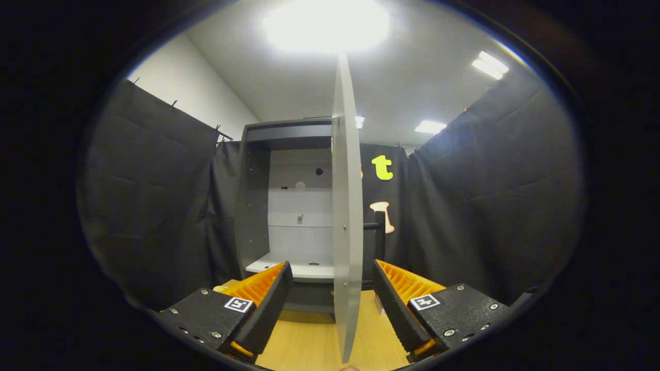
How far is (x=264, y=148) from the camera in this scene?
708 mm

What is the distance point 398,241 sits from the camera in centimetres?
126.9

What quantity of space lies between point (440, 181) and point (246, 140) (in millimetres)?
1199

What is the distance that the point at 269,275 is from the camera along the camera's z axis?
11.3 centimetres

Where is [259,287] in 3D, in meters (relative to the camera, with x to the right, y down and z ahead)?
(-0.054, 0.078, 0.094)

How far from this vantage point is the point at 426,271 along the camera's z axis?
0.937 meters

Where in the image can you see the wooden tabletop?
(309, 345)

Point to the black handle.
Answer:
[376,226]

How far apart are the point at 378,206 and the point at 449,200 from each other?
0.606m

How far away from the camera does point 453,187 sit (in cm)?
87.2

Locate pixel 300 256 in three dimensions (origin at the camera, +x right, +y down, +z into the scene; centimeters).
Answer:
(-15.4, 33.4, 70.1)

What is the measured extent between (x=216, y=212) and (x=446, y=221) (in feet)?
5.247

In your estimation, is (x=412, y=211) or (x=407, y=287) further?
(x=412, y=211)

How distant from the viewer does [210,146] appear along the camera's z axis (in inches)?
43.19

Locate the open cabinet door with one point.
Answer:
(346, 206)

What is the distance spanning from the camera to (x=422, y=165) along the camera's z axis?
132.2cm

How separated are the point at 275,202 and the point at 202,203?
723 millimetres

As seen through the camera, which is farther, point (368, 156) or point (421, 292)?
point (368, 156)

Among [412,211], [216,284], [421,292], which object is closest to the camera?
[421,292]

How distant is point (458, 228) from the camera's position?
0.787m
